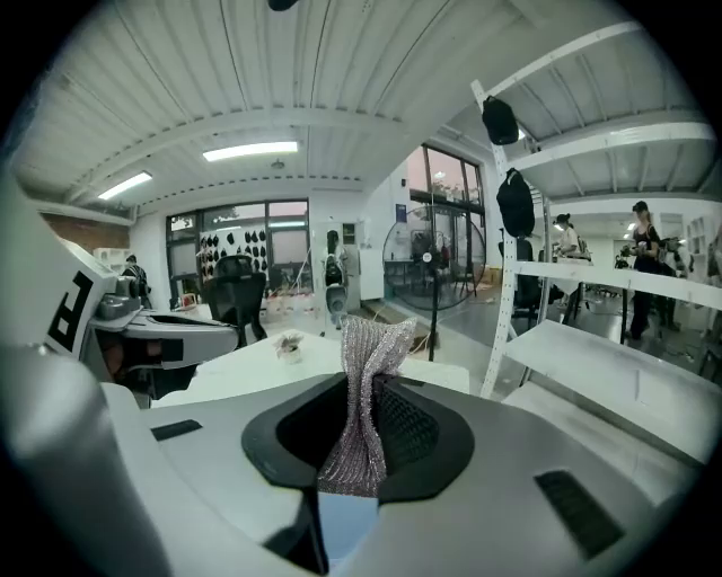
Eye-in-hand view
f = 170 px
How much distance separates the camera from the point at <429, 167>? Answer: Approx. 3.85 metres
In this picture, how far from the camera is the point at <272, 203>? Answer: Approx. 3.10 metres
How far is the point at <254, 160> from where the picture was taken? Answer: Approx. 2.06 metres
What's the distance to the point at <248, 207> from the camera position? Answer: Approx. 2.99 metres
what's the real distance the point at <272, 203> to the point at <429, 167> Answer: Approx. 4.08 metres
